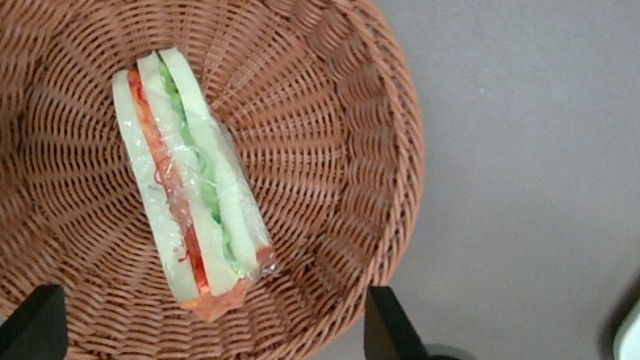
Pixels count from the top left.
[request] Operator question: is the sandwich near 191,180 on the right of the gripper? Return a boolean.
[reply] False
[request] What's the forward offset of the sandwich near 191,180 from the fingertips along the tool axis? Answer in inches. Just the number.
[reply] 3.7
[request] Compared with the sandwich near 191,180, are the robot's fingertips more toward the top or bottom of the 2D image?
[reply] Bottom
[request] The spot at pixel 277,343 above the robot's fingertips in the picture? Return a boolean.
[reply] False
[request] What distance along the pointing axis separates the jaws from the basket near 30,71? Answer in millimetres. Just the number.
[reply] 180
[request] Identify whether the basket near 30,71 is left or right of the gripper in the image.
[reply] left
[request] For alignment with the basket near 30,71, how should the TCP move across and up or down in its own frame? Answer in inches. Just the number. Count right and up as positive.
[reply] -5.3, 2.5
